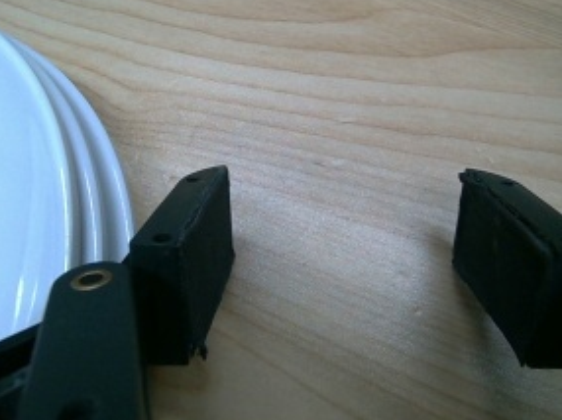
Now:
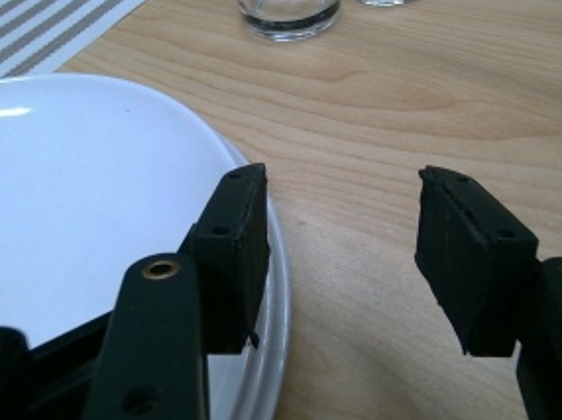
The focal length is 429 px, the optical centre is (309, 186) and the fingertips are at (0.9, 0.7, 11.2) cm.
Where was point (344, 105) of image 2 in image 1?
[233, 17]
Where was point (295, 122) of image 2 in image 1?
[167, 42]
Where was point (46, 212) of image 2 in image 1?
out of view
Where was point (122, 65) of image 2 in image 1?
out of view
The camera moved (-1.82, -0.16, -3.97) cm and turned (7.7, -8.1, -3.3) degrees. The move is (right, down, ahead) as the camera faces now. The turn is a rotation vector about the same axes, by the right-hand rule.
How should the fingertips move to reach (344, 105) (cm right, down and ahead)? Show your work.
Same point in image 1: (233, 17)
Lens distortion: small
Without the rotation = (233, 17) rotated by (-7.7, 8.1, 3.3) degrees = (304, 80)
Parallax in x = 304 - 344 = -40 px
Pixels from centre = 304 - 309 = -5 px
Depth = (focal length · move right - pixels from centre · move ahead) / parallax = (429 · (-1.82) - (-5) · (-3.97)) / (-40) = (-780.78 - 19.85) / (-40) = -800.63 / (-40) = 20.0 cm
Right of the camera = (x - centre x) · depth / focal length = (344 - 309) · 20.0 / 429 = 1.6 cm
Down from the camera = (y - centre y) · depth / focal length = (105 - 186) · 20.0 / 429 = -3.8 cm
From the fingertips = (right, down, depth) - fingertips = (1.6, -3.8, 20.0) - (0.9, 0.7, 11.2) = (0.7, -4.5, 8.8) cm
Between the fingers? no
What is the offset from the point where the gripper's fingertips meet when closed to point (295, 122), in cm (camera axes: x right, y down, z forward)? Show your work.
Same point in image 1: (167, 42)
Lens distortion: small
Without the rotation = (167, 42) rotated by (-7.7, 8.1, 3.3) degrees = (242, 102)
Parallax in x = 242 - 295 = -53 px
Pixels from centre = 242 - 309 = -67 px
Depth = (focal length · move right - pixels from centre · move ahead) / parallax = (429 · (-1.82) - (-67) · (-3.97)) / (-53) = (-780.78 - 265.99) / (-53) = -1046.77 / (-53) = 19.8 cm
Right of the camera = (x - centre x) · depth / focal length = (295 - 309) · 19.8 / 429 = -0.6 cm
Down from the camera = (y - centre y) · depth / focal length = (122 - 186) · 19.8 / 429 = -3.0 cm
From the fingertips = (right, down, depth) - fingertips = (-0.6, -3.0, 19.8) - (0.9, 0.7, 11.2) = (-1.5, -3.7, 8.6) cm
Between the fingers? no
